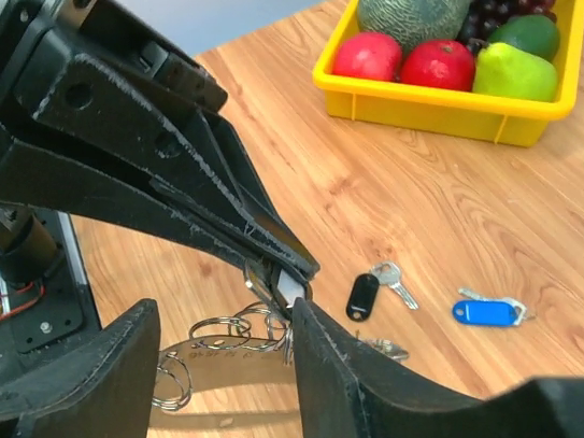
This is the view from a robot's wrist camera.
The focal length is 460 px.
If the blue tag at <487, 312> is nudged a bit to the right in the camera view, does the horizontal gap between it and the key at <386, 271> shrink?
No
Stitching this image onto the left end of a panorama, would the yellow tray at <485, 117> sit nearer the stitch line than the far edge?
Yes
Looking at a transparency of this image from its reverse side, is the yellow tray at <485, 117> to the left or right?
Left
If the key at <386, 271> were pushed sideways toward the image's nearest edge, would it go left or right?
Right
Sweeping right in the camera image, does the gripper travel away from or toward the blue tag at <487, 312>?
Toward
